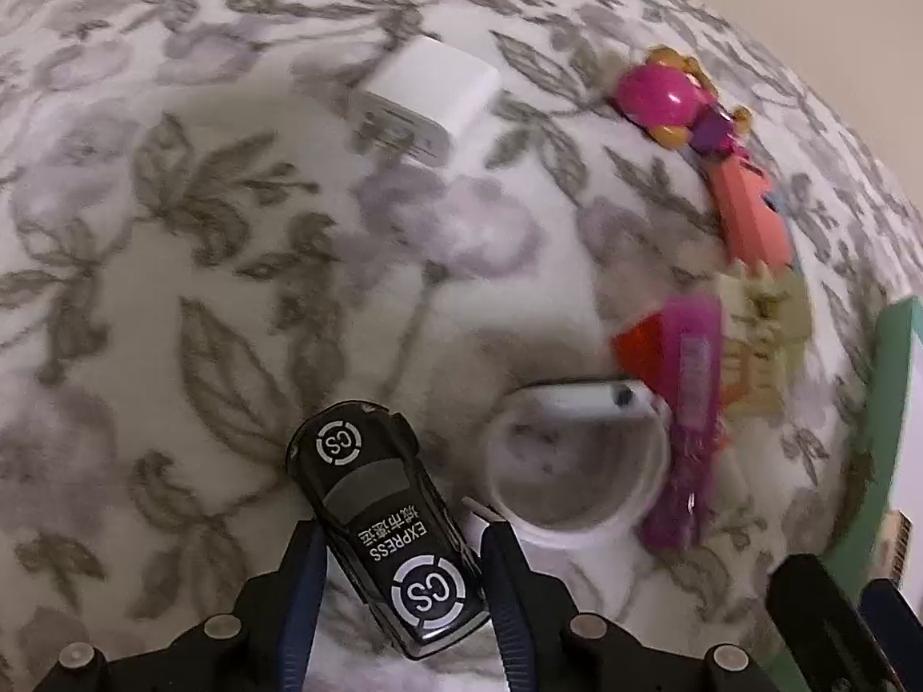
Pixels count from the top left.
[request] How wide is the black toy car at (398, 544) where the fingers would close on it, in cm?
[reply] 3.0 centimeters
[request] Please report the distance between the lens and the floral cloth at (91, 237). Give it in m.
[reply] 0.158 meters
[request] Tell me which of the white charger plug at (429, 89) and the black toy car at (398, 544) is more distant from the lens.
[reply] The white charger plug
